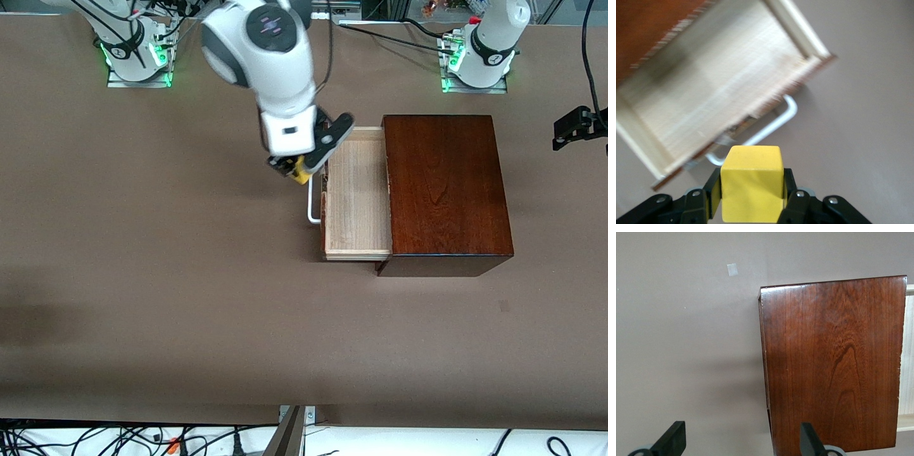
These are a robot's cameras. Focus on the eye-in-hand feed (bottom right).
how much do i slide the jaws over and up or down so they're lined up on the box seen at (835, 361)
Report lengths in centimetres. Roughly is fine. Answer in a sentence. I'd say 16 centimetres to the right and 3 centimetres up.
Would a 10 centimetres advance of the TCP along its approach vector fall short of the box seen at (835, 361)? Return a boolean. true
